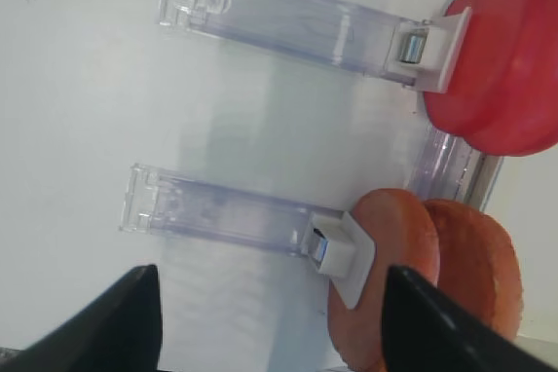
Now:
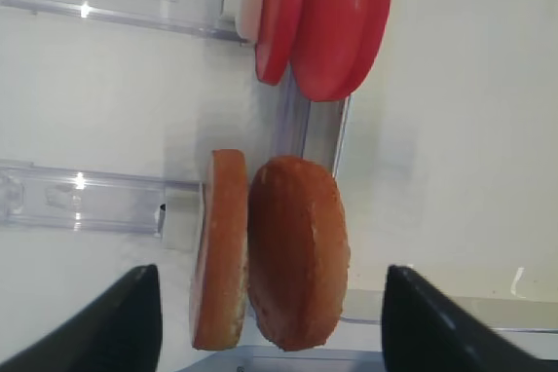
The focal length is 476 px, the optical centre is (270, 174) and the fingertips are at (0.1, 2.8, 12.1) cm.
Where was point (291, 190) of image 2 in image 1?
[463, 237]
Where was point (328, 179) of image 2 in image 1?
[502, 232]
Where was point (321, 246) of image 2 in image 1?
[501, 297]
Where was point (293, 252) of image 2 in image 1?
[460, 297]
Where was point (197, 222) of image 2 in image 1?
[357, 253]
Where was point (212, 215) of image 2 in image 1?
[407, 257]
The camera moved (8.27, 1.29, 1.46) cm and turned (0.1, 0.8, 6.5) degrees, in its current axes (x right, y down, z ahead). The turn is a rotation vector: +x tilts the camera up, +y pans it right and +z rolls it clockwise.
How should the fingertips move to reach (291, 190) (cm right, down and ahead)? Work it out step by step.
In image 1: (463, 237)
Lens distortion: small
Without the rotation = (463, 237) rotated by (-0.1, -0.8, -6.5) degrees = (461, 216)
Disparity in x = 461 - 291 = 170 px
Pixels from centre = 461 - 270 = 191 px
Depth = (focal length × move right - pixels from centre × move ahead) / disparity = (476 × 8.27 - 191 × 1.46) / 170 = (3936.52 - 278.86) / 170 = 3657.66 / 170 = 21.5 cm
Right of the camera = (x - centre x) × depth / focal length = (291 - 270) × 21.5 / 476 = 0.9 cm
Down from the camera = (y - centre y) × depth / focal length = (190 - 174) × 21.5 / 476 = 0.7 cm
From the fingertips = (right, down, depth) - fingertips = (0.9, 0.7, 21.5) - (0.1, 2.8, 12.1) = (0.8, -2.1, 9.4) cm
Between the fingers? no
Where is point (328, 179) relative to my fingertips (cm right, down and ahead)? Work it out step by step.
In image 1: (502, 232)
Lens distortion: small
Without the rotation = (502, 232) rotated by (-0.1, -0.8, -6.5) degrees = (499, 206)
Disparity in x = 499 - 328 = 171 px
Pixels from centre = 499 - 270 = 229 px
Depth = (focal length × move right - pixels from centre × move ahead) / disparity = (476 × 8.27 - 229 × 1.46) / 171 = (3936.52 - 334.34) / 171 = 3602.18 / 171 = 21.1 cm
Right of the camera = (x - centre x) × depth / focal length = (328 - 270) × 21.1 / 476 = 2.6 cm
Down from the camera = (y - centre y) × depth / focal length = (179 - 174) × 21.1 / 476 = 0.2 cm
From the fingertips = (right, down, depth) - fingertips = (2.6, 0.2, 21.1) - (0.1, 2.8, 12.1) = (2.5, -2.6, 9.0) cm
Between the fingers? no
